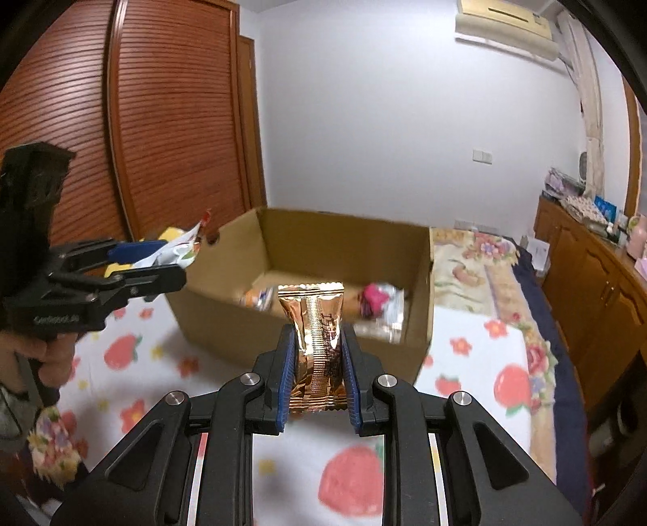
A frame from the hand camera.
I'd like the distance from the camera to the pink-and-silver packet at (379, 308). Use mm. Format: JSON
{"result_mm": 323}
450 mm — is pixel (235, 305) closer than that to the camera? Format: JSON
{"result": true}
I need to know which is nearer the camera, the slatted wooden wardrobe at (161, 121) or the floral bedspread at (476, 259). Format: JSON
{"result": "slatted wooden wardrobe"}
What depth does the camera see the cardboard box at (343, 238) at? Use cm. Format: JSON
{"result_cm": 40.0}
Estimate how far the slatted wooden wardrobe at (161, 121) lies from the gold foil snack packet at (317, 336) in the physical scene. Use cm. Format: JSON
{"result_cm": 104.0}
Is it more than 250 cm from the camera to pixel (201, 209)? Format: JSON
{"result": false}
